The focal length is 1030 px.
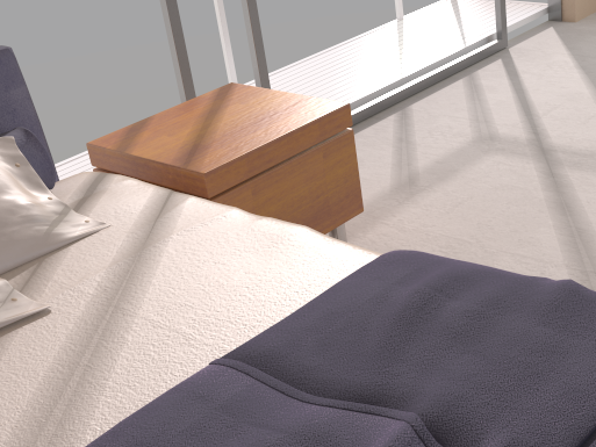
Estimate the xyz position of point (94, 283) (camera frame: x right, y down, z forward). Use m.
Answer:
(-0.46, 0.14, 2.40)

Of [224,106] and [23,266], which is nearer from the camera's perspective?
[23,266]

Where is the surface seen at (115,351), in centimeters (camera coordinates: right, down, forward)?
(-37, 26, 211)

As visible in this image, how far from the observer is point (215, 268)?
93.8 inches

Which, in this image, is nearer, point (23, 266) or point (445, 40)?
point (23, 266)

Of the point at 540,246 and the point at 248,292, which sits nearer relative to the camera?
the point at 248,292

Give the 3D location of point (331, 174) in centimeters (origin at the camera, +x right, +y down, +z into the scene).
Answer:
(11, -16, 332)

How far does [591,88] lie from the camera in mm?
4779

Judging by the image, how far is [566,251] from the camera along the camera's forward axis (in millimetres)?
3388

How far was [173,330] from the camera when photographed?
2154 mm

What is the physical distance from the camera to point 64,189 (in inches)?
117

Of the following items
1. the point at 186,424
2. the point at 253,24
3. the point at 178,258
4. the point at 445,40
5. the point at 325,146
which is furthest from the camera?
the point at 445,40

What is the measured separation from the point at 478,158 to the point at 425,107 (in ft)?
2.35

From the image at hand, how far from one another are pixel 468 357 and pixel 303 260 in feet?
2.00

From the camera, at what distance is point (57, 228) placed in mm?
2646

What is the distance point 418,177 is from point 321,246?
5.87 ft

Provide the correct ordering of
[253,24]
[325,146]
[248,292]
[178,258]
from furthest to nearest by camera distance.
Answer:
[253,24] → [325,146] → [178,258] → [248,292]

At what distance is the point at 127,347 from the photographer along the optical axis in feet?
6.95

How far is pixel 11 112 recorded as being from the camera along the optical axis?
118 inches

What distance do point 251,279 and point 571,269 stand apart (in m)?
1.38

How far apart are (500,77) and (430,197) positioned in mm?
1431

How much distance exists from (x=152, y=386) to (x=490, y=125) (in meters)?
2.88

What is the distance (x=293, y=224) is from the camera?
2.54 meters
